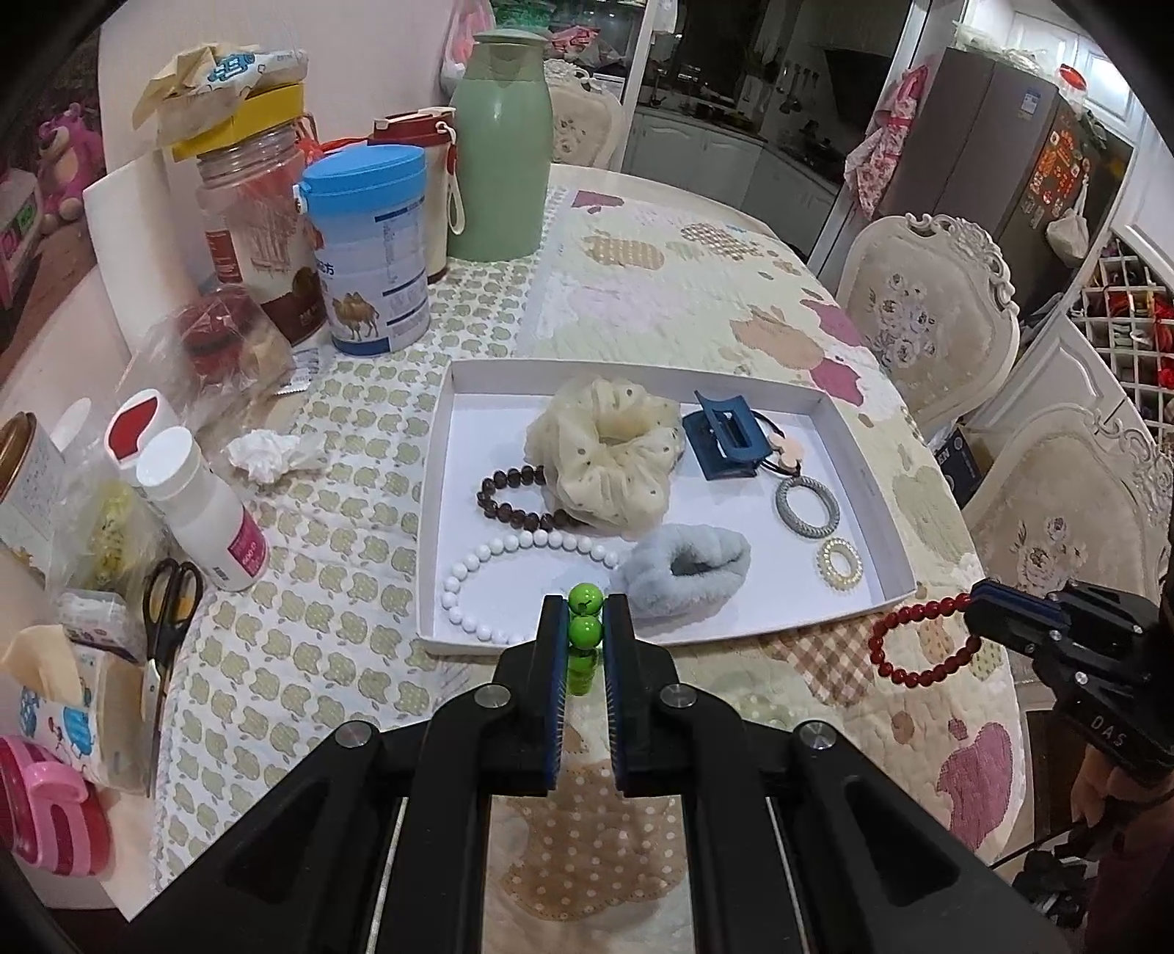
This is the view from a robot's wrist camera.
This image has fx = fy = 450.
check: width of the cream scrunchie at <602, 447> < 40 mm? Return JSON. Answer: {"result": false}
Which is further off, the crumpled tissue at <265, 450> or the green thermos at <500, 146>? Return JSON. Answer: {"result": "green thermos"}
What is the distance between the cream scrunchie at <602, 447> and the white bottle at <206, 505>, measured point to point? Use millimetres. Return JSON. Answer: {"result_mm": 240}
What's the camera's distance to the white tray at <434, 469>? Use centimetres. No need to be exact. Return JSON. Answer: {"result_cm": 27}
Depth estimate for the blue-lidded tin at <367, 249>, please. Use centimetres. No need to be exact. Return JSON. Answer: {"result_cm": 28}
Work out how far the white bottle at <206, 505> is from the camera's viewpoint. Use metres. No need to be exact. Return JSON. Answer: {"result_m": 0.18}
